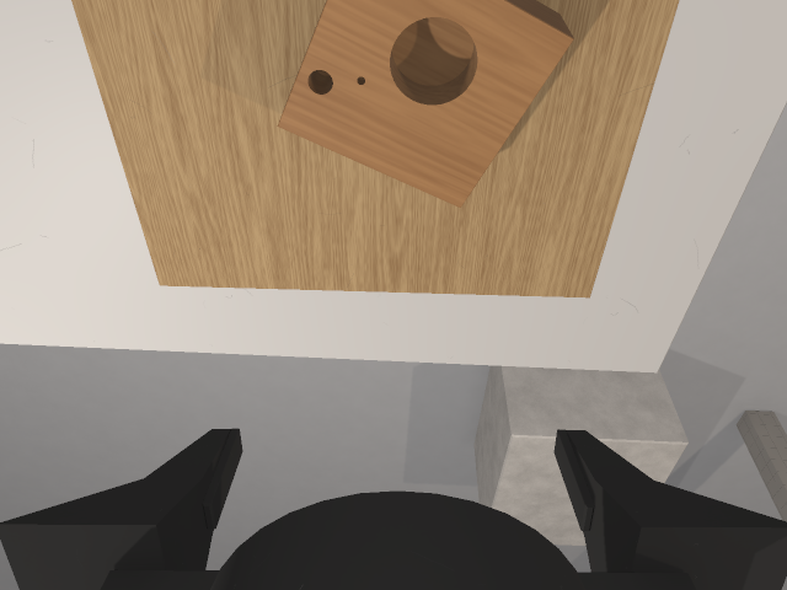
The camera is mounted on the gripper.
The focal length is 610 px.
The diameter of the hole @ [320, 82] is 1.5 cm.
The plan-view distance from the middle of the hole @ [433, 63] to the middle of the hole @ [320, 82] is 6.6 cm.
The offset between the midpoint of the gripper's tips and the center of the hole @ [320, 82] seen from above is 5.0 cm.
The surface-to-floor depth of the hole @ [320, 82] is 2.9 cm.
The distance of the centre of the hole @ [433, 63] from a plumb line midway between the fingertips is 1.6 cm.
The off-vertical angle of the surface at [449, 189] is 90°.
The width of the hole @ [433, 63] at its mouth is 5.0 cm.
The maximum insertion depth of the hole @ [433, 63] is 2.9 cm.
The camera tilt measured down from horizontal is 49°.
